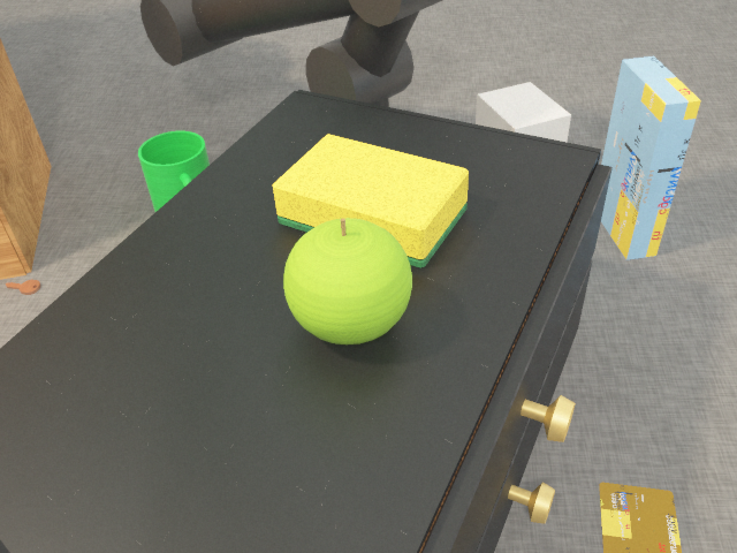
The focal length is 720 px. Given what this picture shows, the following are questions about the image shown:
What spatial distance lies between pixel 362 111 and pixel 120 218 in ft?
1.214

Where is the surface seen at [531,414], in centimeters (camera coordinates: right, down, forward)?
(9.7, 8.2, 43.2)

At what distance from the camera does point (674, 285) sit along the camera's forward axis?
2.356 ft

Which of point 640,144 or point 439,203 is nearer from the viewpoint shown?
point 439,203

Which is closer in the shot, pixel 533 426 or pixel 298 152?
pixel 533 426

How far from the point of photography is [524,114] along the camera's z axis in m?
0.822

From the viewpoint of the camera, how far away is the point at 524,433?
1.596 ft

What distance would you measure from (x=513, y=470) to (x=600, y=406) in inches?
6.52

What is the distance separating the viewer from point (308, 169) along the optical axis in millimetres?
494

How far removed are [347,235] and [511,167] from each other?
0.683ft

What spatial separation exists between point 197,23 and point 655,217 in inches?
20.79

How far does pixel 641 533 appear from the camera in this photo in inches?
20.63

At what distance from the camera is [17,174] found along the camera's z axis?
0.793m

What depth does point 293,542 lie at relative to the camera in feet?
1.072

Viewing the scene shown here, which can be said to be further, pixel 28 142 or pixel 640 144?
pixel 28 142

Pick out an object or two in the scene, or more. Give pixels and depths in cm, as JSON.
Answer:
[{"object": "key", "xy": [25, 287], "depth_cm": 75.4}, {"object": "box", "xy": [645, 153], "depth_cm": 67.8}, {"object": "sponge", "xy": [374, 192], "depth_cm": 47.0}]

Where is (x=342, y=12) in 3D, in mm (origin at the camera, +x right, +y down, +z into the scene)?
(-26, -261, 714)

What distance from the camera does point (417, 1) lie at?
65.9 cm
